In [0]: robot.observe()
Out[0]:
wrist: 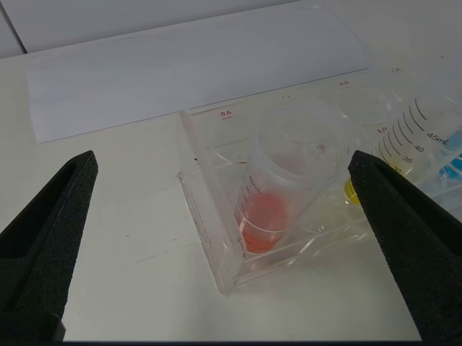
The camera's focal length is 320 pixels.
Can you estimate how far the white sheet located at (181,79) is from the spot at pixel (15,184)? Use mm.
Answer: 156
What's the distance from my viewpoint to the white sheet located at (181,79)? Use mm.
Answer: 276
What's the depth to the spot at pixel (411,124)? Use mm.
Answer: 139
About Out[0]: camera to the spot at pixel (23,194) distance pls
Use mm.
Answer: 209
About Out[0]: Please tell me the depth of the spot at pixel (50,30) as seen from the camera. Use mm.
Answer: 276
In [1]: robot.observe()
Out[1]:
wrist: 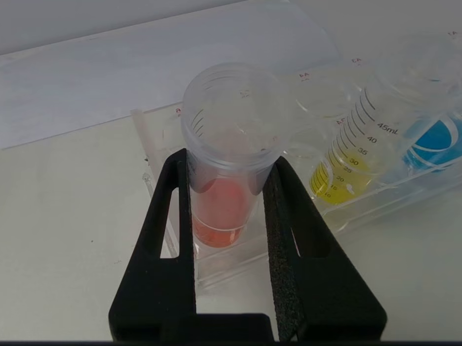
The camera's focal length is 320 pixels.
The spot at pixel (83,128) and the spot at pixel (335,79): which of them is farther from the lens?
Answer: spot at pixel (335,79)
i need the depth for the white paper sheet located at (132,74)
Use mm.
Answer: 267
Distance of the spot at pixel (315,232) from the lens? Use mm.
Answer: 90
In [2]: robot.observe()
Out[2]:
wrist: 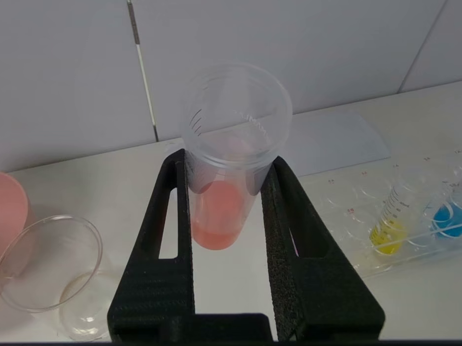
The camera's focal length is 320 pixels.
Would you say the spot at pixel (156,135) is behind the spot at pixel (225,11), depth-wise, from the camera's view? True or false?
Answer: True.
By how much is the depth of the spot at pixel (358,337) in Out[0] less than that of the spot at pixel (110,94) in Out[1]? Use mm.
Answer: 64
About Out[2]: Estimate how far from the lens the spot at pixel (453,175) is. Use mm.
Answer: 349
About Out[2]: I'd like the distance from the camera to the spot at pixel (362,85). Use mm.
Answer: 513
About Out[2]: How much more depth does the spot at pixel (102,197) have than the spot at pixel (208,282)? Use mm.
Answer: 63
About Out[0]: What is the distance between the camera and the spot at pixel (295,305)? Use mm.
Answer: 194
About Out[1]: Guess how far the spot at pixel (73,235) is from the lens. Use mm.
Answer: 194
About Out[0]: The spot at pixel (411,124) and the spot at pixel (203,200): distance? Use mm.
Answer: 125
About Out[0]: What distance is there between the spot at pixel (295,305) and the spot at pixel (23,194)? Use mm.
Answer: 195
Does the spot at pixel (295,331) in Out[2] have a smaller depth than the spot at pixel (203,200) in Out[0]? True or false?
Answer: True.
